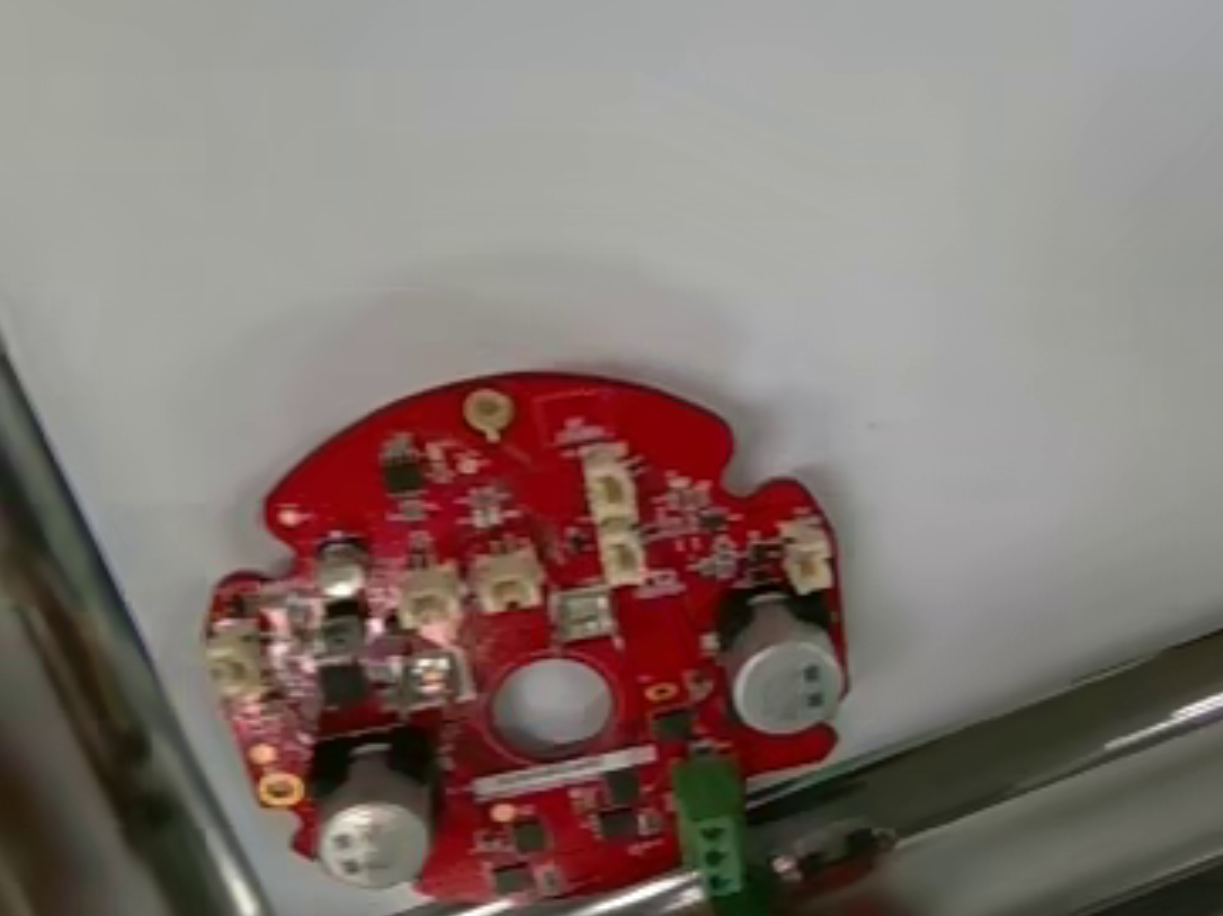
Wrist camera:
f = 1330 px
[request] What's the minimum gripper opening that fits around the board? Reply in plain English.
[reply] Somewhere near 3.5 inches.
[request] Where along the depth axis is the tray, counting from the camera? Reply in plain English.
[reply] Estimated at 8.8 inches.
